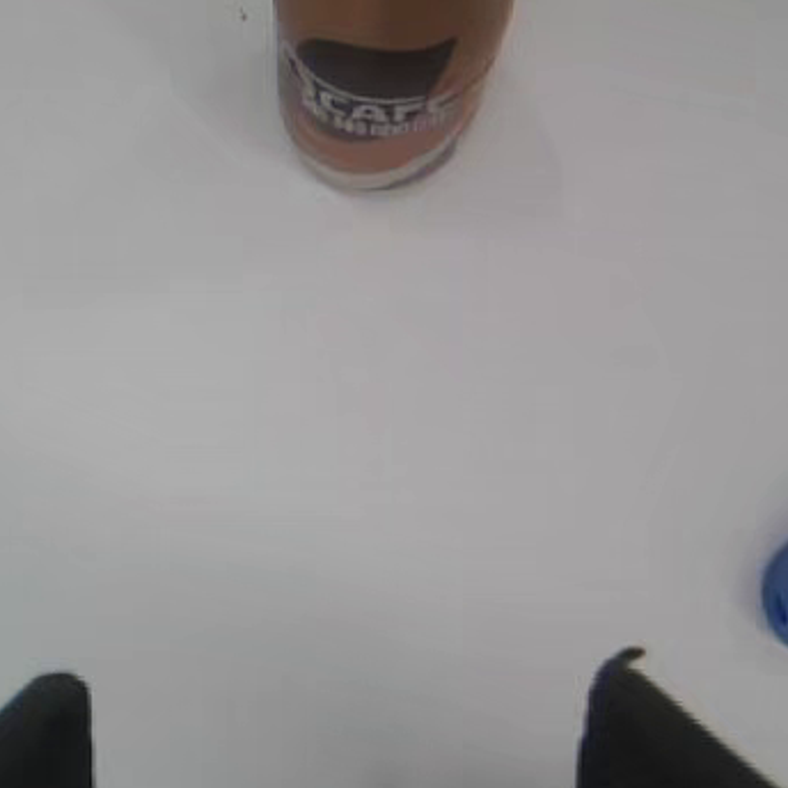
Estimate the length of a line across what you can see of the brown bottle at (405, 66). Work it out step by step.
Actual size ≈ 5.1 cm
Edges: (280, 66), (489, 66)
Size in the image = 489 − 280 = 209 px
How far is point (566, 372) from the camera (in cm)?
32.9
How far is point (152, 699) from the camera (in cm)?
32.0
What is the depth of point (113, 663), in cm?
32.1
